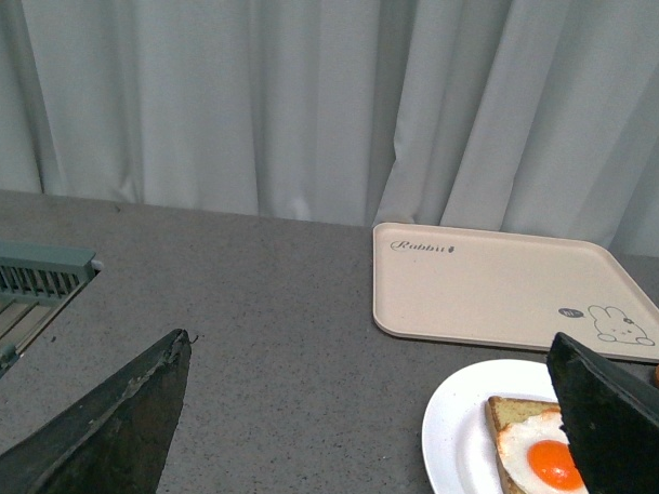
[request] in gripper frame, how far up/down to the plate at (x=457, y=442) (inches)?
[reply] Down: 10.1 in.
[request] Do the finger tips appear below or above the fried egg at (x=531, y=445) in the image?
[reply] Above.
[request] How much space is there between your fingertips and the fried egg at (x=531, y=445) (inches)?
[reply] 13.1 in.
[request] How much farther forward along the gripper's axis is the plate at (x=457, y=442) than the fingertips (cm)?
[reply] 16.9 cm.
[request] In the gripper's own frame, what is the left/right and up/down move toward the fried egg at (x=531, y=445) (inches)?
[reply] Right: 6.4 in and down: 9.6 in.
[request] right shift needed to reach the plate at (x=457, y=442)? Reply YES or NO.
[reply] YES.
